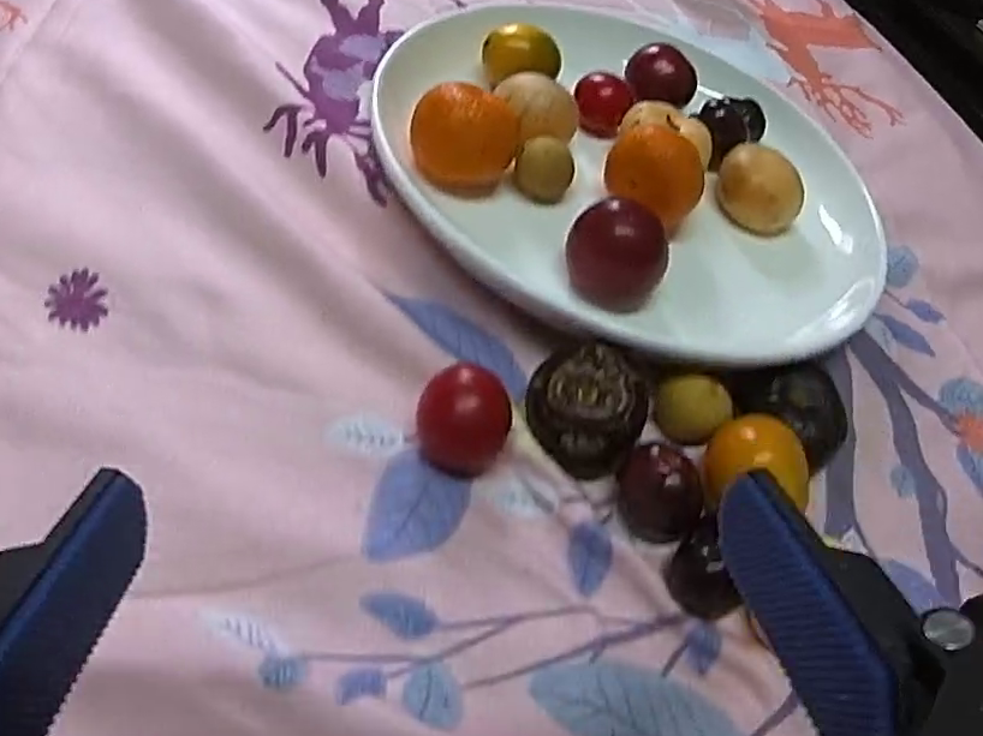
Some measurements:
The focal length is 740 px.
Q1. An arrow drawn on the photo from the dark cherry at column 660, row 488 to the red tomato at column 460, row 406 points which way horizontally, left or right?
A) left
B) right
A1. A

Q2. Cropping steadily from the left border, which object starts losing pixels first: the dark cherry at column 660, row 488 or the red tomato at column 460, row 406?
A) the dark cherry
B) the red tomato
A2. B

